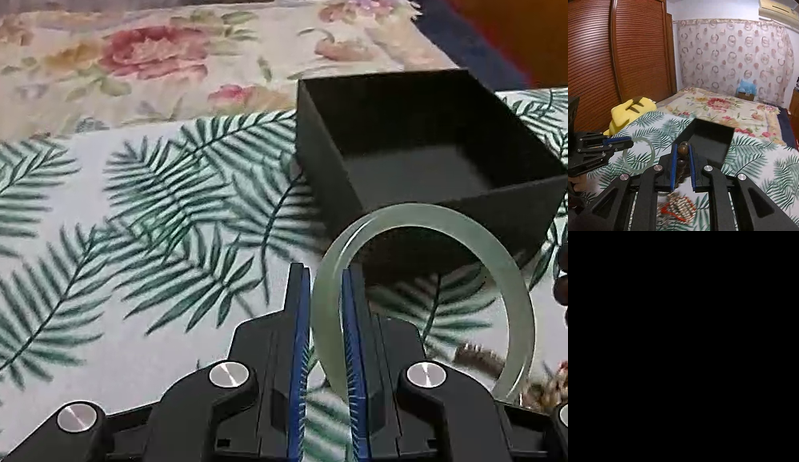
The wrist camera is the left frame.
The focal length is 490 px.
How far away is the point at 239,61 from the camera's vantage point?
42.46 inches

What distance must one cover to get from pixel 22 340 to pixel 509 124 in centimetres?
31.0

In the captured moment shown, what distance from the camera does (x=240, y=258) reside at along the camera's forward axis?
0.884ft

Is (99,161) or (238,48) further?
(238,48)

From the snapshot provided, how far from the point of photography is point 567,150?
1.134 feet

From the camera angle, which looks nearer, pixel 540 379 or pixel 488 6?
pixel 540 379

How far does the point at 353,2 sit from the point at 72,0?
4.046ft

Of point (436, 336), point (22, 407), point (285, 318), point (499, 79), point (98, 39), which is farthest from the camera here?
point (98, 39)

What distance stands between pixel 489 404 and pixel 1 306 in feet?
0.818

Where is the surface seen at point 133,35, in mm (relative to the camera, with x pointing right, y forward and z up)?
(-398, 1154, 488)

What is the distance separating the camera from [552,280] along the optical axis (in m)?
0.256

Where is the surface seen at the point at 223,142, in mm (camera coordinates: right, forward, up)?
(-43, 342, 61)

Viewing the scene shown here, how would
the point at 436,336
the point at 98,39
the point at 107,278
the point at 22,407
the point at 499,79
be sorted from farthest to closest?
1. the point at 98,39
2. the point at 499,79
3. the point at 107,278
4. the point at 436,336
5. the point at 22,407

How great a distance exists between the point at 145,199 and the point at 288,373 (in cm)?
23.6

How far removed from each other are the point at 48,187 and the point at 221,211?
12.2 cm

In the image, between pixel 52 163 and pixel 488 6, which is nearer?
pixel 52 163

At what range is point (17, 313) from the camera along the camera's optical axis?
0.768ft

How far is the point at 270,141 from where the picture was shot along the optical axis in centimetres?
34.4

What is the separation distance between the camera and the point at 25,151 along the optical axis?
0.328m

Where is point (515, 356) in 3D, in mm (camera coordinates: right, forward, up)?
(70, 137, -41)

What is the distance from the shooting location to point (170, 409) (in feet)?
0.253

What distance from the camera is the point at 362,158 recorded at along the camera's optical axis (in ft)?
1.092

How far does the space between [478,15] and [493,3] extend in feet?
0.376
